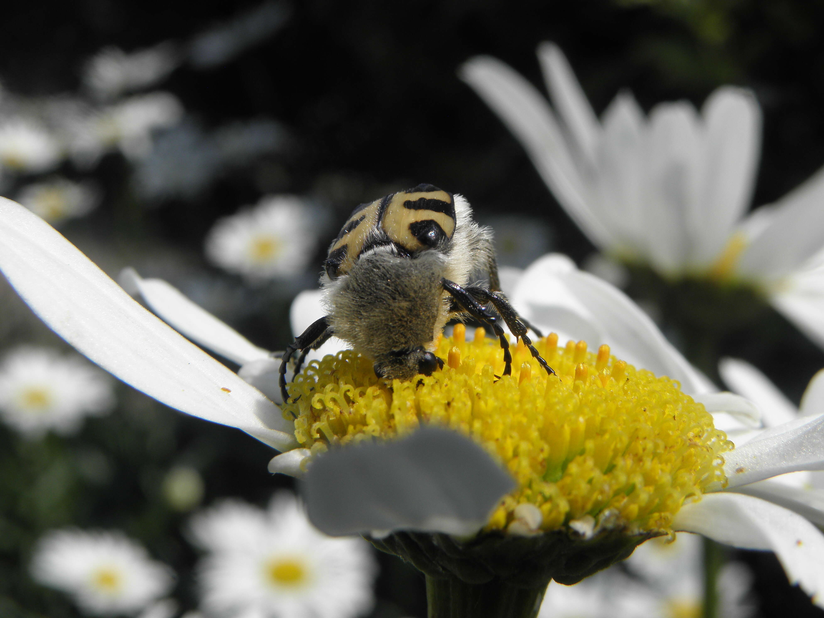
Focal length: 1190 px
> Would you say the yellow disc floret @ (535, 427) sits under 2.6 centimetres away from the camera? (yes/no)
no
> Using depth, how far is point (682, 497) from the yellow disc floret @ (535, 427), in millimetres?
About 8 millimetres, straight-line.
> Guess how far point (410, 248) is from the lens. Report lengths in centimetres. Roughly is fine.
Its depth is about 6 centimetres.
